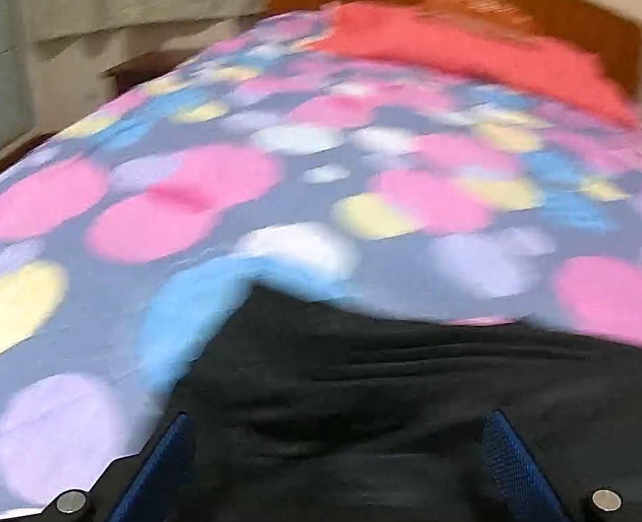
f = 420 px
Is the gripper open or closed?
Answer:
The gripper is open.
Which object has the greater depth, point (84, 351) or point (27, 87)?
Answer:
Point (27, 87).
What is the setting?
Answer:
It is a bedroom with a bed.
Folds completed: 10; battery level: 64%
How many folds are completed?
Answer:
10 folds
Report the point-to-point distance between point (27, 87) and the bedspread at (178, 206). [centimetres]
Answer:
~218.8cm.
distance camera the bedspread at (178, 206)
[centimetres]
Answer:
~38.5cm.
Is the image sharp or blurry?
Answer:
Blurry
